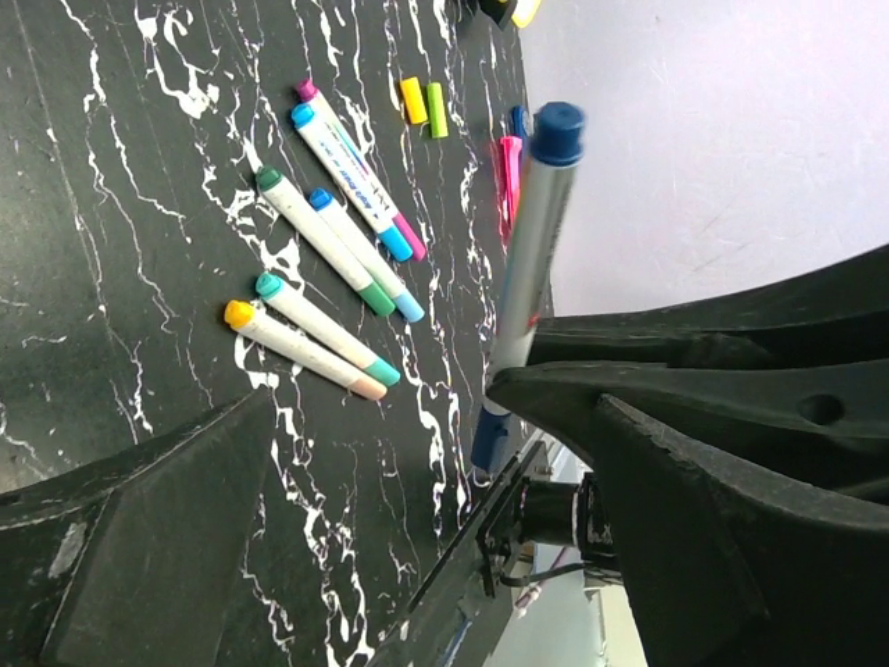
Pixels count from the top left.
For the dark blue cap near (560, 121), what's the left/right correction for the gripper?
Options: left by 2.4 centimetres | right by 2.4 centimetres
right by 2.4 centimetres
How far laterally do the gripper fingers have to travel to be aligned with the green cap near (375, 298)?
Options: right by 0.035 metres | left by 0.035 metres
left by 0.035 metres
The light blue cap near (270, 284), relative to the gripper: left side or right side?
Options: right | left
left
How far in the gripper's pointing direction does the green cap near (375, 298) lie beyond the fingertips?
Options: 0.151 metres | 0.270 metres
0.151 metres
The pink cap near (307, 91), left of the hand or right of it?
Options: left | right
left
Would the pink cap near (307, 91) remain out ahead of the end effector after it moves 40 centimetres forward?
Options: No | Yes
No
